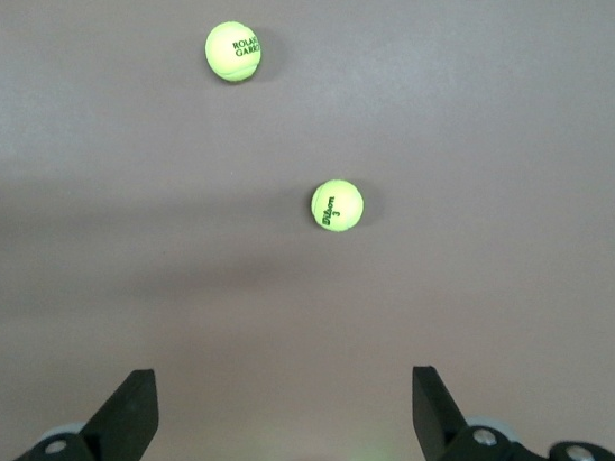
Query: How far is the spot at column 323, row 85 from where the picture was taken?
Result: The camera is 57.7 cm from the spot at column 323, row 85.
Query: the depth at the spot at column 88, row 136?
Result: About 59.8 cm from the camera.
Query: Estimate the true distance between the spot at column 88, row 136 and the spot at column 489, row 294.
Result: Estimated: 61.8 cm.
